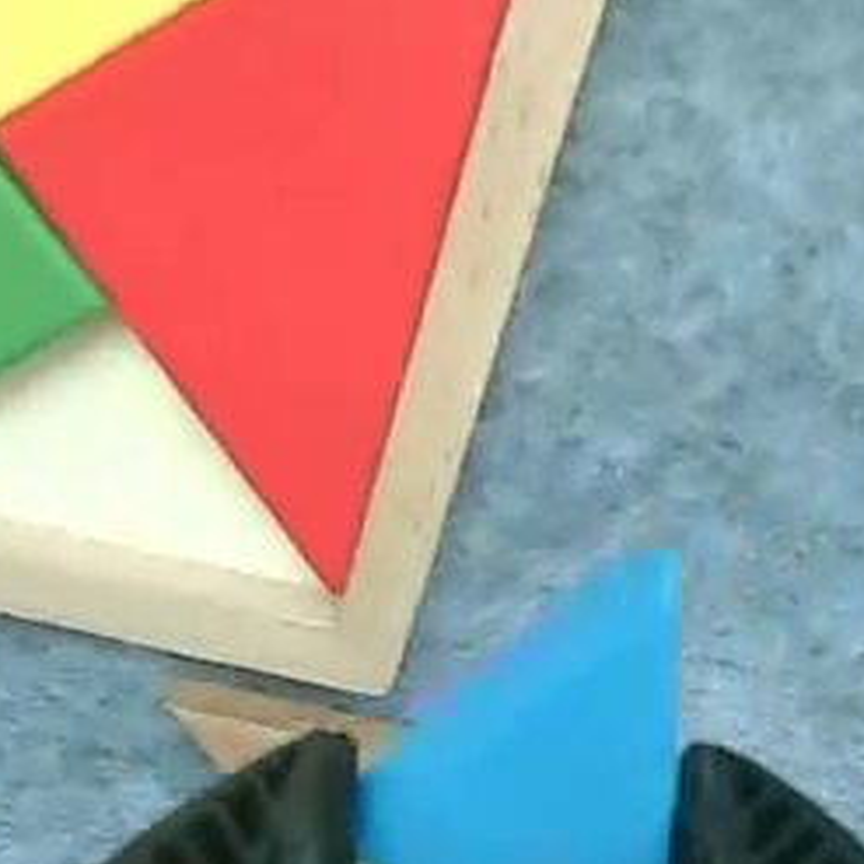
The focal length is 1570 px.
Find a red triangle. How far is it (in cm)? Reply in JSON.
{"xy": [243, 176], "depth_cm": 16.5}
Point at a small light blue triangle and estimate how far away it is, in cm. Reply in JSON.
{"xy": [484, 771], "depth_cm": 12.1}
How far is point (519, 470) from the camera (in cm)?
19.5
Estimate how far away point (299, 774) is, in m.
0.12
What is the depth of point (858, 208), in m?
0.18
